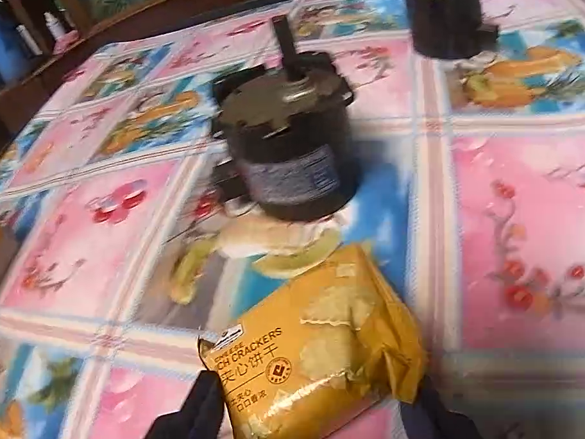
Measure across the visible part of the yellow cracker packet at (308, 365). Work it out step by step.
Actual size ≈ 6.1 cm
Edge pixels: (229, 414), (405, 306)
Apparent size = √((405 - 229)² + (414 - 306)²) = 206 px
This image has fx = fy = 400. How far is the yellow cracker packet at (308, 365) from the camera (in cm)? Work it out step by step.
Depth = focal length · actual size / apparent size = 400 · 6.1 / 206 = 11.8 cm
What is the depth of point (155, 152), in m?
0.271
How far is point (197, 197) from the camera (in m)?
0.221
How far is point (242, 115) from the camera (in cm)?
15.4
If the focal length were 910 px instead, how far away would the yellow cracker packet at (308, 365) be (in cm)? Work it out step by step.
Depth = focal length · actual size / apparent size = 910 · 6.1 / 206 = 26.9 cm
